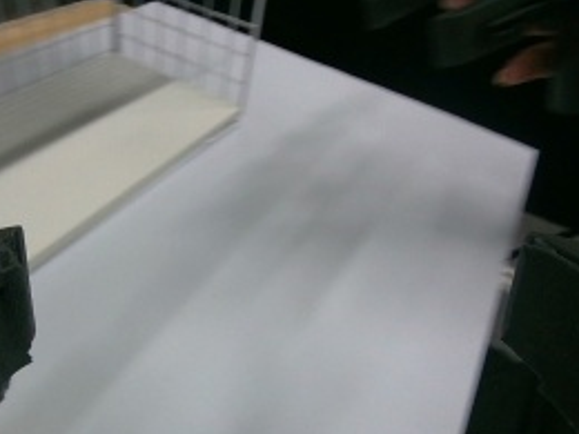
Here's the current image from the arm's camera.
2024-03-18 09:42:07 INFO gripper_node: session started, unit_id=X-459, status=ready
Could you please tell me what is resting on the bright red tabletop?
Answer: The tabletop is actually white or pale grey rather than red, and a wire rack or basket sits on it.
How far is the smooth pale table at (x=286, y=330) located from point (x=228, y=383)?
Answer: 5.2 centimeters
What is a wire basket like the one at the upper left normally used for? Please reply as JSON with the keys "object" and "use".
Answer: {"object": "wire basket", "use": "holding, storing or organising items"}
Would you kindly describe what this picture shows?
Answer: A slightly blurry view of a pale, smooth table with a wire-sided basket at the upper left, dark gripper parts at the left and right edges, and a dark background.
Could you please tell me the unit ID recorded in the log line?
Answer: The unit ID is X-459.
